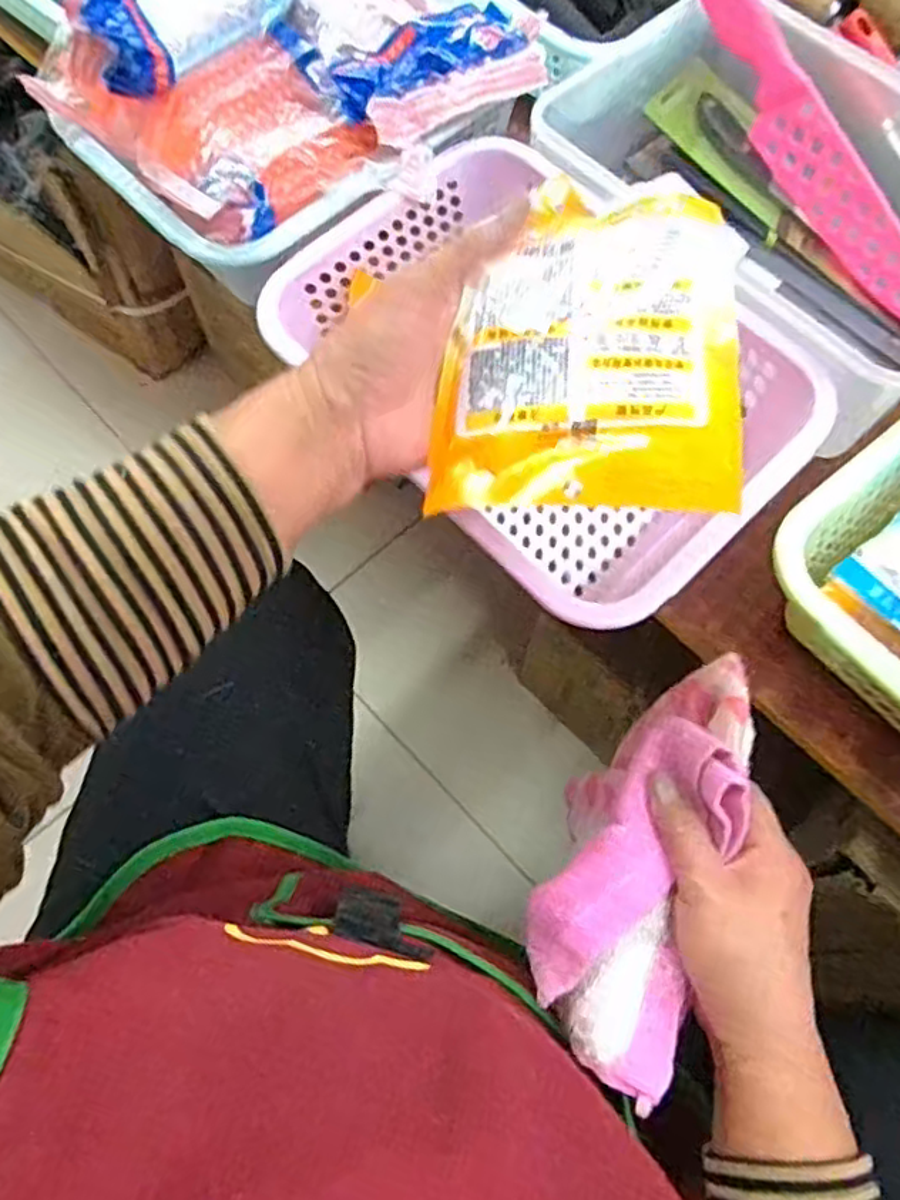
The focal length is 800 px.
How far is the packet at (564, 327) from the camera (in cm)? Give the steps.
Edge pixels: (564, 178), (564, 506)
Physical span ≈ 15.6 cm
Span in the image = 506 - 178 = 328 px
Distance from the camera = focal length · physical span / span in the image = 800 · 15.6 / 328 = 38.0 cm
